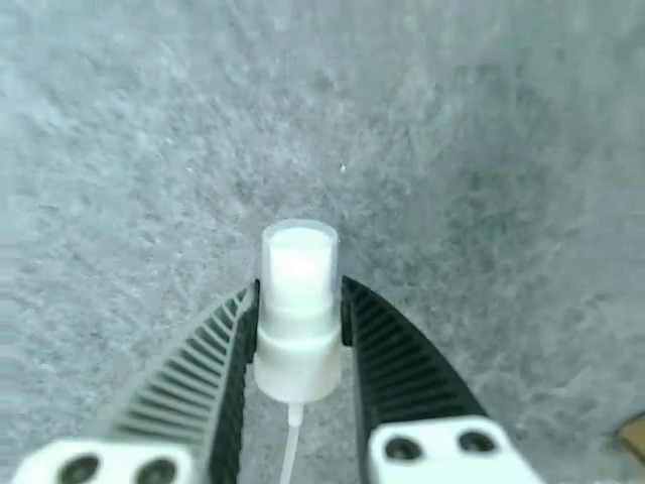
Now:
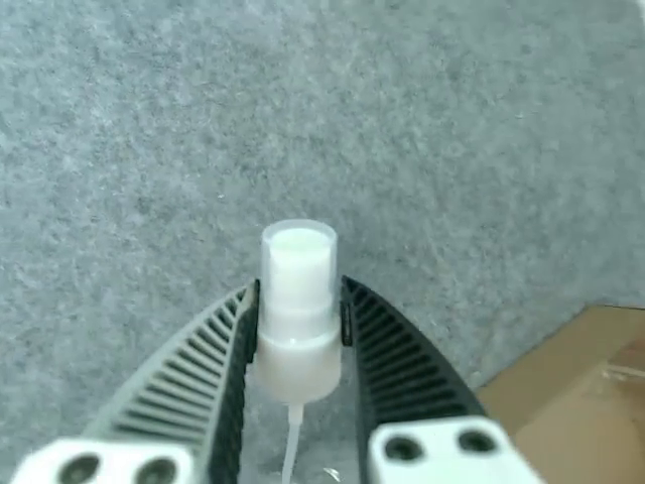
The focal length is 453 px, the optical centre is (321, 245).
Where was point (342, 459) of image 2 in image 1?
hidden
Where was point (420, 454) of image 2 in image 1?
on the gripper
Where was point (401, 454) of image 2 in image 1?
on the gripper
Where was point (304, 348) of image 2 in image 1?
moved
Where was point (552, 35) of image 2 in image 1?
out of view
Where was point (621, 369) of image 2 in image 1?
out of view
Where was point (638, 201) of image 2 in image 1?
out of view
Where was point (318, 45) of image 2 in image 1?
out of view
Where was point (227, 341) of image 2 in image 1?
on the gripper
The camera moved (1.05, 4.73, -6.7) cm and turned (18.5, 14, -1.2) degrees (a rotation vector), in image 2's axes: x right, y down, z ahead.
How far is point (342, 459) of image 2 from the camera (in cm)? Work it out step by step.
Same point in image 1: hidden, so can't triangulate
Depth by eye ≈ 24.5 cm
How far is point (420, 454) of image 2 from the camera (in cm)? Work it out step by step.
Same point in image 1: it moves with the camera, so can't triangulate
Depth by eye ≈ 7.4 cm
